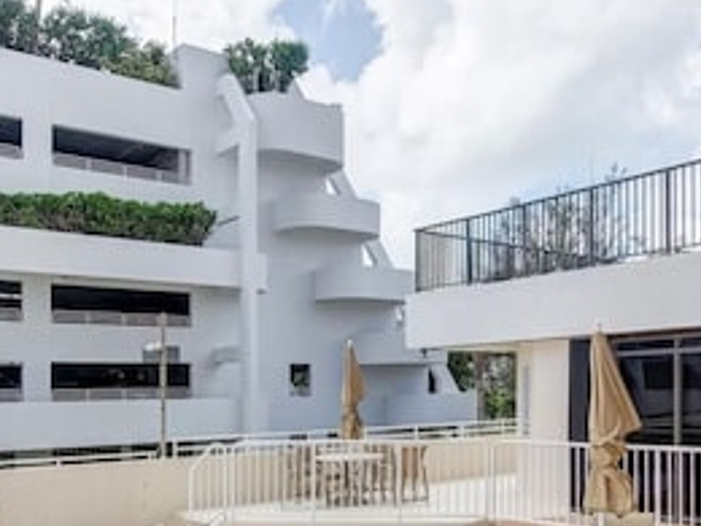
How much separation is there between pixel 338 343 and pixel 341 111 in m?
8.82

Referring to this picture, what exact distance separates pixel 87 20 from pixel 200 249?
10.8 m

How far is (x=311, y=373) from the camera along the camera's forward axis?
100ft

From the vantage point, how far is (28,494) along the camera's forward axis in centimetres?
1209

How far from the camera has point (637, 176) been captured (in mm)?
11501

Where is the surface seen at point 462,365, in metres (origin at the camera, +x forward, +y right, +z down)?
(38.27, 5.23, 4.89)

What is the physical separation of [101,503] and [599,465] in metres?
8.36

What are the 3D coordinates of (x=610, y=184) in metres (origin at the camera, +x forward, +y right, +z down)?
(11.90, 3.68, -1.05)

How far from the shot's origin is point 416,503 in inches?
499

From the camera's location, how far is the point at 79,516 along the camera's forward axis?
490 inches

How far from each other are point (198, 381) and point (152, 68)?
11.2 meters

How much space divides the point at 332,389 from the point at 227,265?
22.4ft

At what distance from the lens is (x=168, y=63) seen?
3095 centimetres

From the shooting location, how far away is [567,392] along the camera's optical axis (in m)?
12.2

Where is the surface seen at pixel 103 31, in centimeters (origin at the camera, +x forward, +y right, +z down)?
(3151, -895, -822)

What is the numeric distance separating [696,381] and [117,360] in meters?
19.2

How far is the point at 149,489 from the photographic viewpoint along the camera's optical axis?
1322cm

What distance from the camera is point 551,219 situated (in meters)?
12.7
